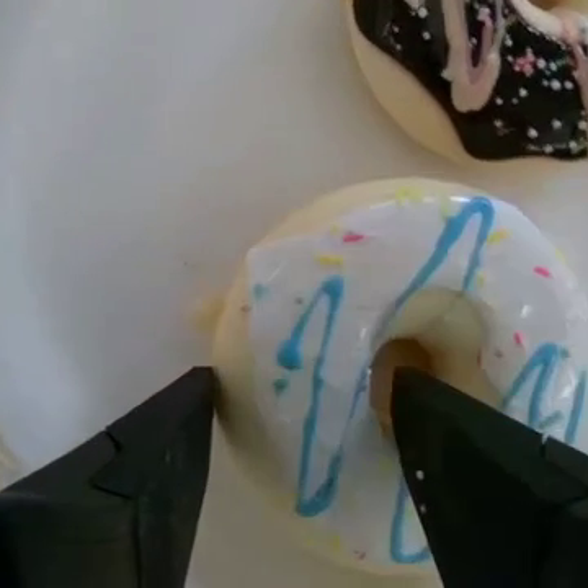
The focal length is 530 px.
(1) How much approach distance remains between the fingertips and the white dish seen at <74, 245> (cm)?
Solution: around 1 centimeter
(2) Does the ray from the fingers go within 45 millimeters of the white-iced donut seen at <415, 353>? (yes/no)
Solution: yes
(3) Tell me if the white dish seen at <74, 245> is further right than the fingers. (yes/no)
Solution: no
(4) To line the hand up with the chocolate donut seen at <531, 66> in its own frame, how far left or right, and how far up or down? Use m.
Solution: 0.05 meters to the right and 0.06 meters up
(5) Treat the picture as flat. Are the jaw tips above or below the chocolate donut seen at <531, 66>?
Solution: below
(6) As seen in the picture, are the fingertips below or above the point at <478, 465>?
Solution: above
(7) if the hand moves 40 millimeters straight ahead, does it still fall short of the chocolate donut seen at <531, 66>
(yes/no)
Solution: no
